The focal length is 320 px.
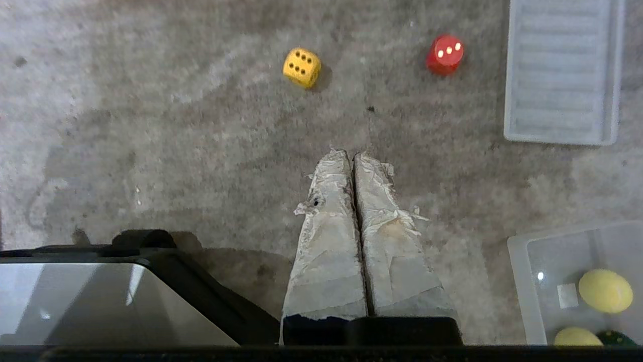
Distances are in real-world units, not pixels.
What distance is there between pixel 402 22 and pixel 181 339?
1.918ft

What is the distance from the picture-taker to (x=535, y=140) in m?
0.54

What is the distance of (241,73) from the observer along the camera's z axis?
0.59 metres

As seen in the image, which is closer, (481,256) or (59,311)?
(59,311)

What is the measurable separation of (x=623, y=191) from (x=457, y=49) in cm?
38.0

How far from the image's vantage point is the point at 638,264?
1.597 ft

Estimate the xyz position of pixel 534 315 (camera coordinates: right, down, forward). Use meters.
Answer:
(0.343, 0.214, 0.513)

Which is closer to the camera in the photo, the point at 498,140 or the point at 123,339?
the point at 123,339

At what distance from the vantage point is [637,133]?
0.55m

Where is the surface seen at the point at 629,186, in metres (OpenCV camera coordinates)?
(0.529, 0.006, 0.546)

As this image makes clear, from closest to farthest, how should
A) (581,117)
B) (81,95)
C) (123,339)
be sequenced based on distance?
1. (123,339)
2. (581,117)
3. (81,95)

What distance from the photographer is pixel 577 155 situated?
0.55 metres

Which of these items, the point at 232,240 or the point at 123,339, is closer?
the point at 123,339

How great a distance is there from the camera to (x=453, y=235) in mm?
563

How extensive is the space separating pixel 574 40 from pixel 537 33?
0.06 m

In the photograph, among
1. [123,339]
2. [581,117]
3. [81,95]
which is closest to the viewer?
[123,339]

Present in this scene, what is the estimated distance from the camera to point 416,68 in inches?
22.29

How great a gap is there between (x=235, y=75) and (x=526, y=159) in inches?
21.19

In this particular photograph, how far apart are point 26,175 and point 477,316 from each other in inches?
34.56

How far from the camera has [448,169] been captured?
563mm

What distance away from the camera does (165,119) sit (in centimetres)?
59.6

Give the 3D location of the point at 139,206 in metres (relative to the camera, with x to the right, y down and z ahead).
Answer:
(-0.340, 0.043, 0.599)
